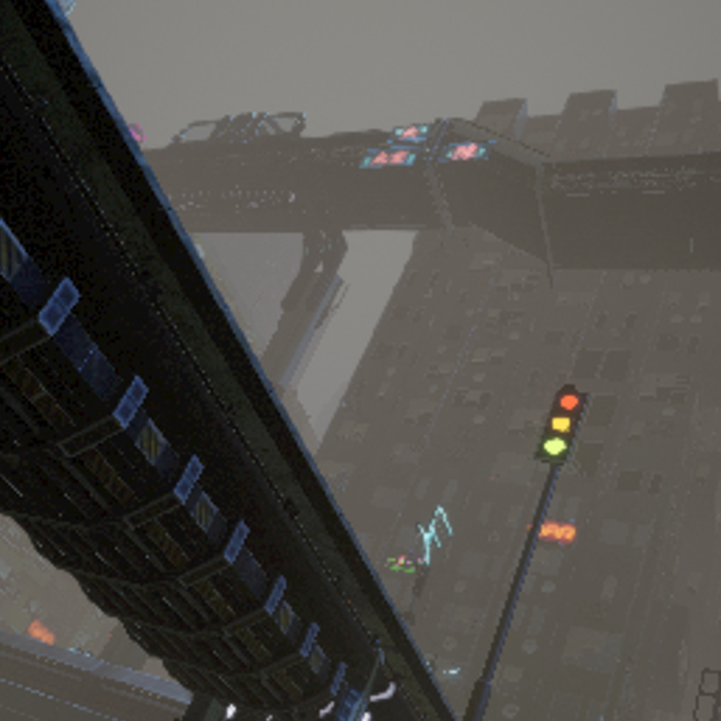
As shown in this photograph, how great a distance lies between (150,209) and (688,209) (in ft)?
112

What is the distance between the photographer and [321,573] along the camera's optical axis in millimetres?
12447

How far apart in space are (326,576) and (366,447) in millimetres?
36113

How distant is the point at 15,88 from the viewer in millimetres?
7528

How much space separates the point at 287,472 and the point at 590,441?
35.5m

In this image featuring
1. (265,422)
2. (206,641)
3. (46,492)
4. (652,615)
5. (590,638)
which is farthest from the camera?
(652,615)

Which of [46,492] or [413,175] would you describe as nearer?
[46,492]

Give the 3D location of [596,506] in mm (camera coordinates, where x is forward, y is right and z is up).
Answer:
(43453, 11084, -7182)

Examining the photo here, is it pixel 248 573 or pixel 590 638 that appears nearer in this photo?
pixel 248 573

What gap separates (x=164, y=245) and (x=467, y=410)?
40.4m

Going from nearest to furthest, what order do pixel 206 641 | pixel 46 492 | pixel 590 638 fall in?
1. pixel 46 492
2. pixel 206 641
3. pixel 590 638

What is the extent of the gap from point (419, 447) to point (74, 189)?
140 ft

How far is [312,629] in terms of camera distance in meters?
12.6

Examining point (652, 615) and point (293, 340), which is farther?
point (293, 340)

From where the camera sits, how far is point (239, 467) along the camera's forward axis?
10.5m

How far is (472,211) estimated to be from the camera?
46.8m

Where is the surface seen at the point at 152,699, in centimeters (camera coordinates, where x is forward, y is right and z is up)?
(3080, -762, -1242)

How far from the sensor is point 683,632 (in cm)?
4141

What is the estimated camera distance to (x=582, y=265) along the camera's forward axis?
42961mm

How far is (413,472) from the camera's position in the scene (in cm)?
4651

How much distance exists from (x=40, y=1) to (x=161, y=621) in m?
8.04

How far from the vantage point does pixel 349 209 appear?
49587 mm

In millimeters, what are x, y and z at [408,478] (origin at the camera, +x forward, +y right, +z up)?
(48281, 2414, -6530)
